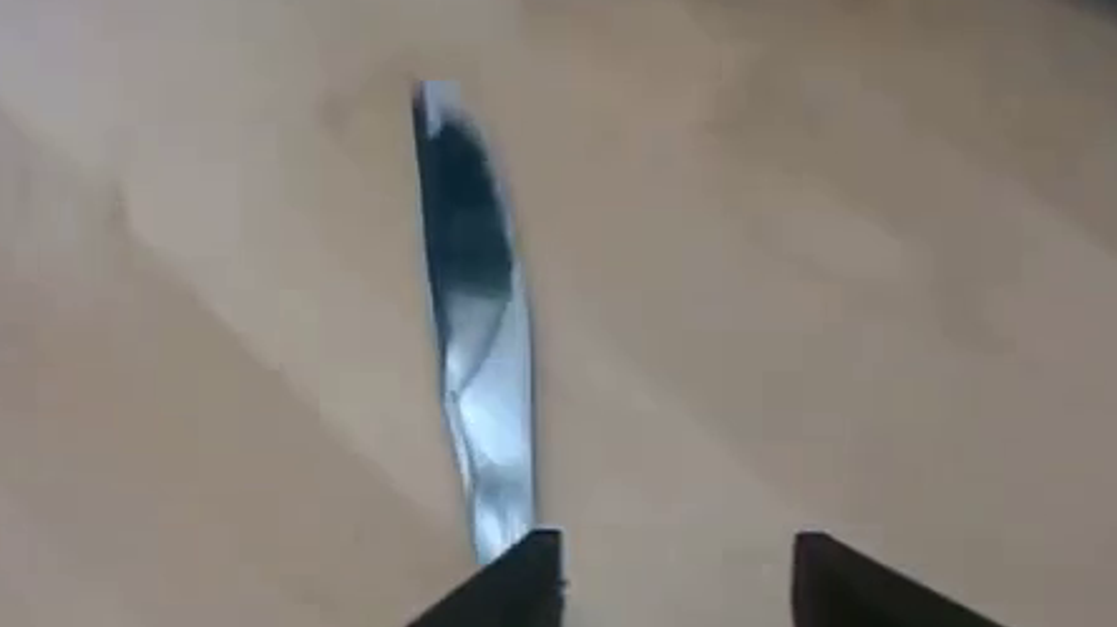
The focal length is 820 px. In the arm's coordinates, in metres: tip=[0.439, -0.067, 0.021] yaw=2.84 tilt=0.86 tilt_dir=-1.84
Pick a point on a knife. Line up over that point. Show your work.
Knife: at (469, 253)
Spot straight below the gripper: (675, 615)
Gap right in the image: about -0.041 m
Gap up in the image: about 0.076 m
Image right, in the arm's axes = (cos(yaw), sin(yaw)) = (cos(2.84), sin(2.84)) = (-0.955, 0.297)
Image up, in the arm's axes = (-sin(yaw), cos(yaw)) = (-0.297, -0.955)
Move = gap right * image right + gap up * image up = -0.041 * (-0.955, 0.297) + 0.076 * (-0.297, -0.955) = (0.017, -0.085) m
Goal = tip + move = (0.439, -0.067) + (0.017, -0.085) = (0.456, -0.152) m
Length of the move = sqrt(0.017^2 + (-0.085)^2) = 0.087 m
Lined up before the move (within 0.02 m)? 0.087 >= 0.02, so no
